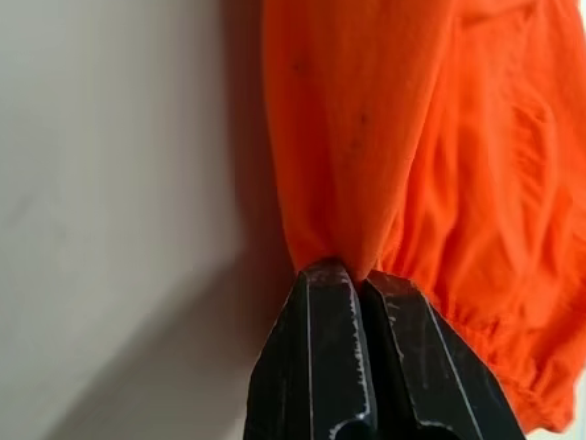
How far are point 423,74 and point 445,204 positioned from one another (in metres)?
0.044

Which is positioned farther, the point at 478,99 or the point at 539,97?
the point at 539,97

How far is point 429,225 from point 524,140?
99 millimetres

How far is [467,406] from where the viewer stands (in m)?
0.059

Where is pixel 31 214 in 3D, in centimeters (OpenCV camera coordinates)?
(-3.9, -0.1, 7.9)

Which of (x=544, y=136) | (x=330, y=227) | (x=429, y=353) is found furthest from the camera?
(x=544, y=136)

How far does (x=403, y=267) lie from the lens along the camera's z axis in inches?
4.37

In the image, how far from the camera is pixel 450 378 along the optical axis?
6.2 centimetres

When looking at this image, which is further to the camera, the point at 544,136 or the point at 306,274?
the point at 544,136

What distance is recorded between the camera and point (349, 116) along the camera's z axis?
0.085m

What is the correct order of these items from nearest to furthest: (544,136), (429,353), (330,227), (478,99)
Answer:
(429,353) < (330,227) < (478,99) < (544,136)

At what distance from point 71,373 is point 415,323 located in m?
0.055

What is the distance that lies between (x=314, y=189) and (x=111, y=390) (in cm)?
4.9

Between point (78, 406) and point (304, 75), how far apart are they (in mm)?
66

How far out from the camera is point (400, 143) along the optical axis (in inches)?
3.29

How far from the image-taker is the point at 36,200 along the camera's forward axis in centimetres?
8.0

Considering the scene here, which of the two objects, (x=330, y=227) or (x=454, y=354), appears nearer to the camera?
(x=454, y=354)

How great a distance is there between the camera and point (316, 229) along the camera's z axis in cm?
9.2

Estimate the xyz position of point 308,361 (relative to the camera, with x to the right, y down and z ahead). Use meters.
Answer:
(0.002, 0.017, 0.063)

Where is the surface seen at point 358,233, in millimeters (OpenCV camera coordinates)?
(11, 2, 86)

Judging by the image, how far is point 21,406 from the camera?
0.078m

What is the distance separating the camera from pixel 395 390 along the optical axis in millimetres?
61
